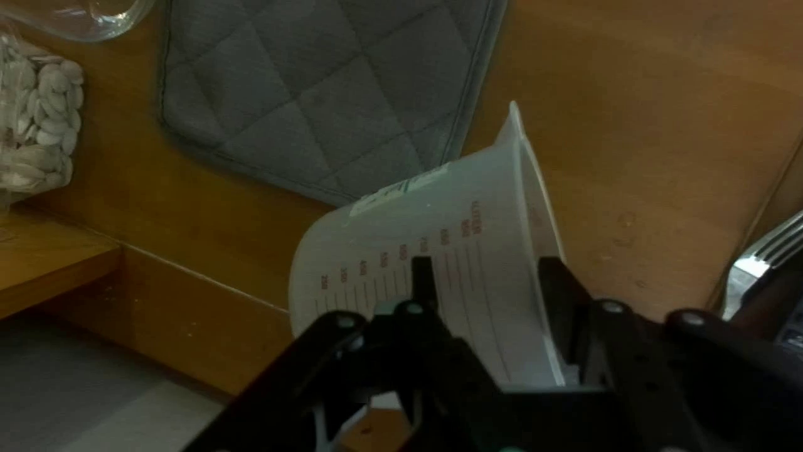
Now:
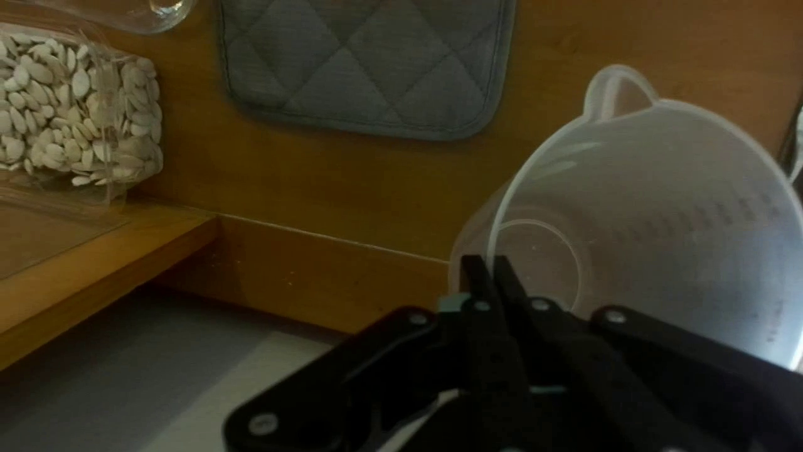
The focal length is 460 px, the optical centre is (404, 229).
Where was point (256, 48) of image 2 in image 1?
[200, 80]
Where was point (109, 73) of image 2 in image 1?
[18, 70]
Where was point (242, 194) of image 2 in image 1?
[155, 229]
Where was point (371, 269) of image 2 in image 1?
[282, 336]
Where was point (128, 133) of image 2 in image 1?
[32, 140]
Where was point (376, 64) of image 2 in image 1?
[324, 127]
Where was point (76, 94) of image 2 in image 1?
out of view
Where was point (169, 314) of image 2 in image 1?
[44, 344]
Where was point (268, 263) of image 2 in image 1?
[170, 308]
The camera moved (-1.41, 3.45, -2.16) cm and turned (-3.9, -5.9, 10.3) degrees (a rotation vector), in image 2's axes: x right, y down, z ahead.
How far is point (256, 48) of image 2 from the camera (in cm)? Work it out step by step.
In image 1: (200, 80)
Lens distortion: small
Corrected for the turn = (200, 80) rotated by (3.9, 5.9, -10.3) degrees = (225, 86)
Parallax in y = 86 − 48 = 38 px
Pixels from centre = 86 − 229 = -143 px
Depth = (focal length × move down − pixels from centre × move ahead) ÷ parallax = (460 × 3.45 − (-143) × (-2.16)) ÷ 38 = (1587 − 308.88) ÷ 38 = 1278.12 ÷ 38 = 33.6 cm
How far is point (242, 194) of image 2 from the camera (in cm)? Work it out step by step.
In image 1: (155, 229)
Lens distortion: small
Corrected for the turn = (155, 229) rotated by (3.9, 5.9, -10.3) degrees = (214, 237)
Parallax in y = 237 − 194 = 43 px
Pixels from centre = 237 − 229 = 8 px
Depth = (focal length × move down − pixels from centre × move ahead) ÷ parallax = (460 × 3.45 − 8 × (-2.16)) ÷ 43 = (1587 − (-17.28)) ÷ 43 = 1604.28 ÷ 43 = 37.3 cm
